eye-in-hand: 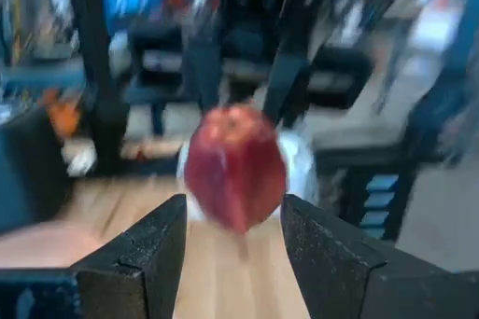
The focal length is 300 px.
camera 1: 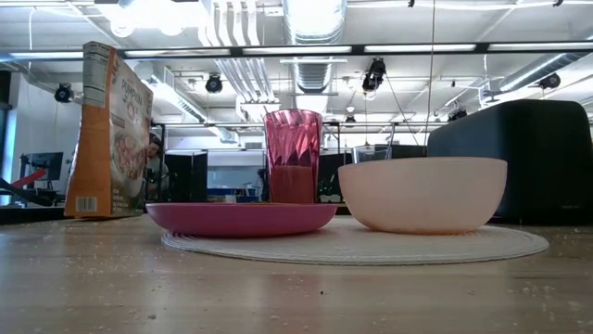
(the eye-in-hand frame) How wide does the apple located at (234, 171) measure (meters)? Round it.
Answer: I'd put it at 0.05 m.
